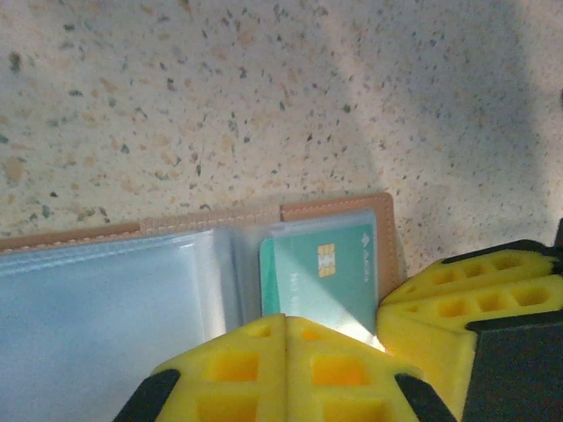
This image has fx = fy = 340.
What depth does the camera see the point at column 116, row 389 at?
1: 9 centimetres 2: 19 centimetres

1

Please tell me the depth of the point at column 164, row 263 as seen from the camera.
1: 9 centimetres 2: 19 centimetres

1

Can you see whether the point at column 427, row 137 or the point at column 558, row 254 is farther from the camera?
1: the point at column 427, row 137 2: the point at column 558, row 254

1

How far does the point at column 130, row 94 lie from the point of view of this shot?
1: 6 centimetres 2: 4 centimetres 3: 13 centimetres 4: 9 centimetres

4

how far between the point at column 427, row 137 and the point at column 130, row 94
1: 13 centimetres 2: 25 centimetres

1

